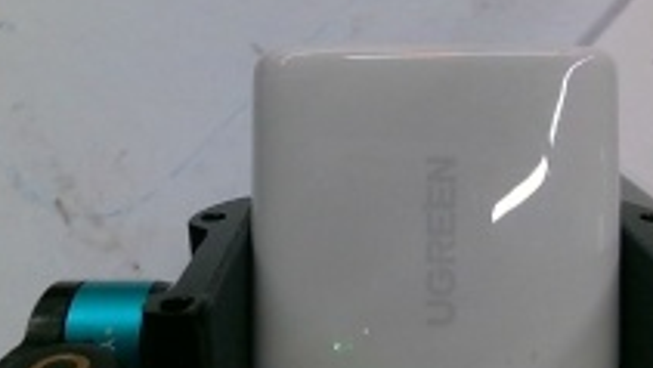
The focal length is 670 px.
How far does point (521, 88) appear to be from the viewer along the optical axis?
0.091 metres

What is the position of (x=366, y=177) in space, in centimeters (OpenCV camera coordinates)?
(0.6, -0.1, 9.1)

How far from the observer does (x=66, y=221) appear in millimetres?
229

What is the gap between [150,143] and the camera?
0.236 m

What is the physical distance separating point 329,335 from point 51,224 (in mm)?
168

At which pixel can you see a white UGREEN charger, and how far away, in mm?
[437, 248], 89 mm

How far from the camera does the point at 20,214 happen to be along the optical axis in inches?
9.12

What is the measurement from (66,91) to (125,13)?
3.6 cm

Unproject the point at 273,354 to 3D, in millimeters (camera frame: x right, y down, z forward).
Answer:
(-7, 23, 90)

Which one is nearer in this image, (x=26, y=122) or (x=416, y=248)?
(x=416, y=248)

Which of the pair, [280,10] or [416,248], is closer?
[416,248]

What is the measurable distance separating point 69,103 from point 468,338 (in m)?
0.197

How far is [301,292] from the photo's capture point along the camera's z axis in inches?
3.56

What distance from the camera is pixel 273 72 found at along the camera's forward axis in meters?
0.094

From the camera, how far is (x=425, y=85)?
0.091 m

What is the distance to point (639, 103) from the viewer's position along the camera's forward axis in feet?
0.629

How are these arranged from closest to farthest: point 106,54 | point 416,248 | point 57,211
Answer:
point 416,248, point 57,211, point 106,54
